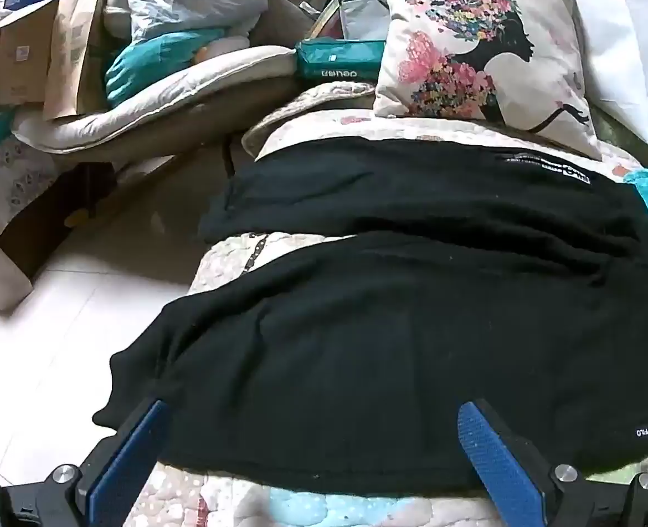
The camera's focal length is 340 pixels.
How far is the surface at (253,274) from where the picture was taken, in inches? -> 8.9 in
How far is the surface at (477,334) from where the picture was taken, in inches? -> 7.2 in
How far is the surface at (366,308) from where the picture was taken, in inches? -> 7.8 in
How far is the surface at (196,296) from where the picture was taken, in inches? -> 8.5 in
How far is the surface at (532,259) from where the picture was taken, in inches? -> 9.0 in
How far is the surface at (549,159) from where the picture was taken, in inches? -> 12.8 in
